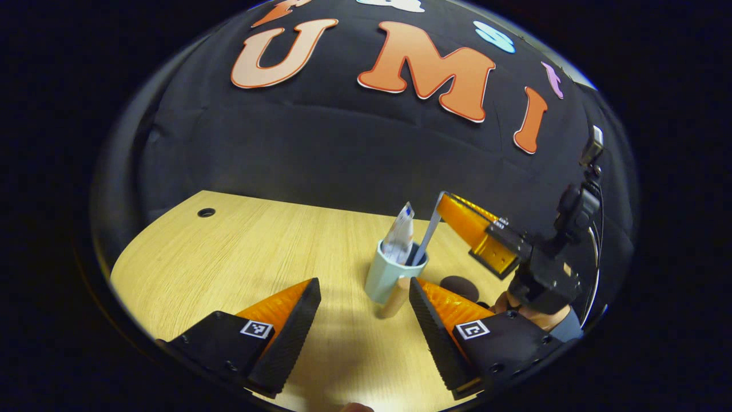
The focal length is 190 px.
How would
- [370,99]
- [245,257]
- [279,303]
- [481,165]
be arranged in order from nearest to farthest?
[279,303], [245,257], [370,99], [481,165]

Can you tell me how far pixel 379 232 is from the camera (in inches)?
18.91

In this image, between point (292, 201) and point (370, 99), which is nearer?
point (370, 99)

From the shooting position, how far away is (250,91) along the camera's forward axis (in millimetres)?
318

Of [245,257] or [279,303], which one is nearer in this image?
[279,303]

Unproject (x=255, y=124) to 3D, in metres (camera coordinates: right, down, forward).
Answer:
(-0.298, -0.265, 0.378)

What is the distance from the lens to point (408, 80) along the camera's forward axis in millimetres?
337

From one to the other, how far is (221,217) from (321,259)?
307 millimetres

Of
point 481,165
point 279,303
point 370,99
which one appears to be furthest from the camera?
point 481,165

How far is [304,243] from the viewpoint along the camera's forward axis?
0.376m

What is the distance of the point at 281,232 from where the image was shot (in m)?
0.394

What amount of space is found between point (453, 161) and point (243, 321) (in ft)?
1.854

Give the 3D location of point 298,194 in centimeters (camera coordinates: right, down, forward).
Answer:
(-19.5, -5.4, 51.0)

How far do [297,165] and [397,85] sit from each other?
0.355 m

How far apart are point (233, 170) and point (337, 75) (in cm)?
43.0

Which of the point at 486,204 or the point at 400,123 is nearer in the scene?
the point at 400,123

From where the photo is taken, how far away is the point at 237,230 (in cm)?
35.0

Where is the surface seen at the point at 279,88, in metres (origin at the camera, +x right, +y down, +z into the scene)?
(-0.220, -0.353, 0.330)

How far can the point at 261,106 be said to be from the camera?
0.352m

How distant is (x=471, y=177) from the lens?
499 mm

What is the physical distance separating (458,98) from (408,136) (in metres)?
0.201

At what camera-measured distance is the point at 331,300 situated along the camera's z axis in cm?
25.5

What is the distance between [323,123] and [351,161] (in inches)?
5.32
